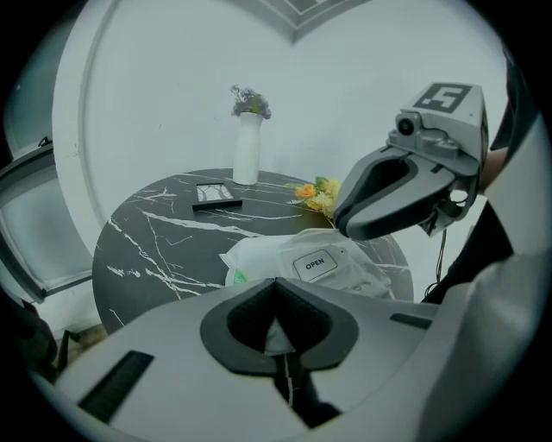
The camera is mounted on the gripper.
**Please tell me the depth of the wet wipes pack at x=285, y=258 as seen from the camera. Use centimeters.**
Approx. 13.4 centimeters

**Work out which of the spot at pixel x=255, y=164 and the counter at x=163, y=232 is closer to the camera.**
The counter at x=163, y=232

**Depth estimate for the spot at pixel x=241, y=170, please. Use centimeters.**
Approx. 42.4 centimeters

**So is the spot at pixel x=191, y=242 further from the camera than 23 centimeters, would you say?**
No

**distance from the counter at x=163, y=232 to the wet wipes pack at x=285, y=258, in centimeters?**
Approx. 20.4 centimeters

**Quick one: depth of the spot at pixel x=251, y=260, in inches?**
Approx. 4.7 inches

